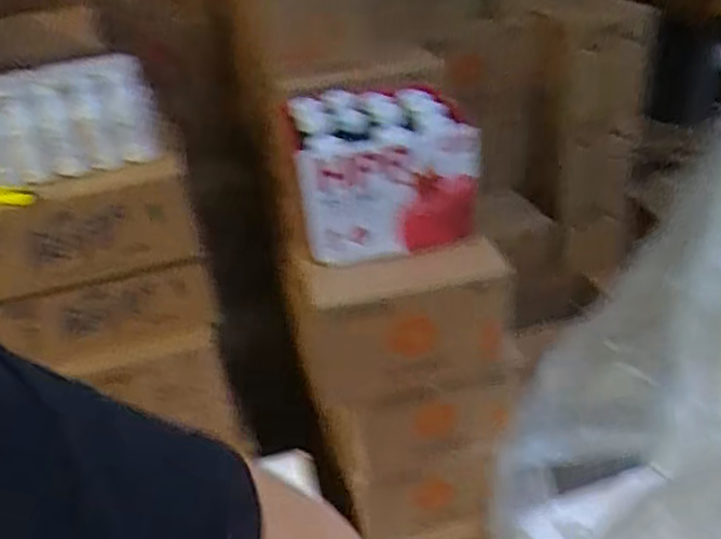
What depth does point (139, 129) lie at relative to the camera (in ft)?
3.569

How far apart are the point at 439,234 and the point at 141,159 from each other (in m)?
0.509

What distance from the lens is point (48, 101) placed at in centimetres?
102.6

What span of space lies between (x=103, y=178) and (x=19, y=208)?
0.428ft

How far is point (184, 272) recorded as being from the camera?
3.885 ft

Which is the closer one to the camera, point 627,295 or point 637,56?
point 627,295

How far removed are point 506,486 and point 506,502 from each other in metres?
0.034

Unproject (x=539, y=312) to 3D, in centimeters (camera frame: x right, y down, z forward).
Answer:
(31.9, 7.6, 120.9)

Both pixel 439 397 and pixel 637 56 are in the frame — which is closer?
pixel 439 397

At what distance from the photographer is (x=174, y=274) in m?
1.173

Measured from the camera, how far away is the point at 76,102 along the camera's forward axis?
103.3 cm

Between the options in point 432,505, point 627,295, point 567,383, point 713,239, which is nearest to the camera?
point 713,239

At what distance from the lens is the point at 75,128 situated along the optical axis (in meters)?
1.061

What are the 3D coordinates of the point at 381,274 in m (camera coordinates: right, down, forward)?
(0.029, 0.007, 0.929)

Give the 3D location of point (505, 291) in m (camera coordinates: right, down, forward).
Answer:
(0.191, 0.029, 0.891)

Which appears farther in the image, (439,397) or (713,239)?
(439,397)

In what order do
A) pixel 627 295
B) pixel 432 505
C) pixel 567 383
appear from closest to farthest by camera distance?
pixel 627 295 < pixel 567 383 < pixel 432 505

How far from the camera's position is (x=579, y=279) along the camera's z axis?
3.780ft

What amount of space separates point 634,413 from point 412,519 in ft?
1.383

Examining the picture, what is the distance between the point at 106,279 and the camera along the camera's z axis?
1121 millimetres

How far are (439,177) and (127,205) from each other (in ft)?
1.704

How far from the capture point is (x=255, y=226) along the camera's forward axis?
5.381ft

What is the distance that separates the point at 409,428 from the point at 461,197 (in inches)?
14.53
